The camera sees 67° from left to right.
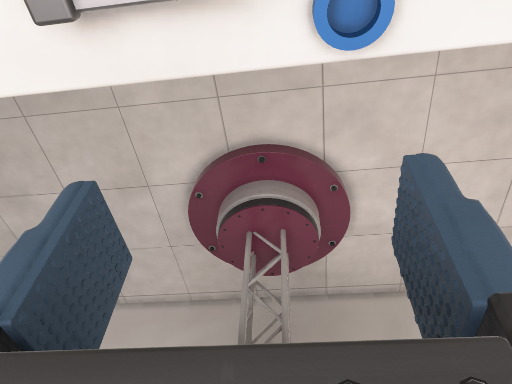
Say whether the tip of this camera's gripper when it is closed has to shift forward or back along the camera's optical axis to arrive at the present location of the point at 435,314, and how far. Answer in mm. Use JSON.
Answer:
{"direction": "back", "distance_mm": 37}

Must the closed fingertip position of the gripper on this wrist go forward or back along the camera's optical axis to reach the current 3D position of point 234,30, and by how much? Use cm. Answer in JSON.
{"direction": "forward", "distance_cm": 15.3}

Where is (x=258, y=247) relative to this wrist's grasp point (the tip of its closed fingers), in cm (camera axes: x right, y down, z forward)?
(1.0, 17.5, 114.0)

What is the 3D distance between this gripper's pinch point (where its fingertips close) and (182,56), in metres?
0.21

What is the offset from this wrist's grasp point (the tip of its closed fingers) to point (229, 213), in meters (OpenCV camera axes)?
(-0.081, 0.060, 1.078)

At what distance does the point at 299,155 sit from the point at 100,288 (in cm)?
108.7

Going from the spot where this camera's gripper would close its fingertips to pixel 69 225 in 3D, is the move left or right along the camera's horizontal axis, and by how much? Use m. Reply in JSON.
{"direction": "left", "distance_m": 0.050}

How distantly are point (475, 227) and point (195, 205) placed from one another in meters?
1.26

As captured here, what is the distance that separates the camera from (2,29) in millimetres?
291

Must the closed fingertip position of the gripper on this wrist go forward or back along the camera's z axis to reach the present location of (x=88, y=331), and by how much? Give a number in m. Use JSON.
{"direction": "back", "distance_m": 0.017}

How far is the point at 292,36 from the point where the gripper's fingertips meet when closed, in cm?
19.8

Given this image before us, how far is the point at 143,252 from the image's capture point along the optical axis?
1.55 meters

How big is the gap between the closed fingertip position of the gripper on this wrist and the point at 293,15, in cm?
19.9

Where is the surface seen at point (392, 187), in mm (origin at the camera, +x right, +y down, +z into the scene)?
(455, -15, 1296)

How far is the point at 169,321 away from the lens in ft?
5.46

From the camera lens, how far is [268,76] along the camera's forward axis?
3.518 feet

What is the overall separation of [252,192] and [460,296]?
1125 millimetres

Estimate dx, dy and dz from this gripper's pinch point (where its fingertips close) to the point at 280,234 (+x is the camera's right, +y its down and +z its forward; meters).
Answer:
(0.079, 0.128, 1.099)

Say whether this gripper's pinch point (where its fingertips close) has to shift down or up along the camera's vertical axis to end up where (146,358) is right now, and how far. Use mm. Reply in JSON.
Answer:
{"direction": "down", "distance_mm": 21}

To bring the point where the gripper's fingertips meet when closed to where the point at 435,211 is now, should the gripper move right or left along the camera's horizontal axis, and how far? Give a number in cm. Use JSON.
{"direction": "right", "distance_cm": 4.5}
